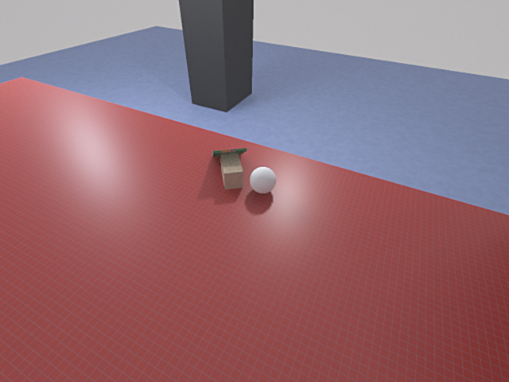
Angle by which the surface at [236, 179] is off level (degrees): 90
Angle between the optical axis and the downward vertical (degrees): 49
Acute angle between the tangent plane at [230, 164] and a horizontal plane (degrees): 0
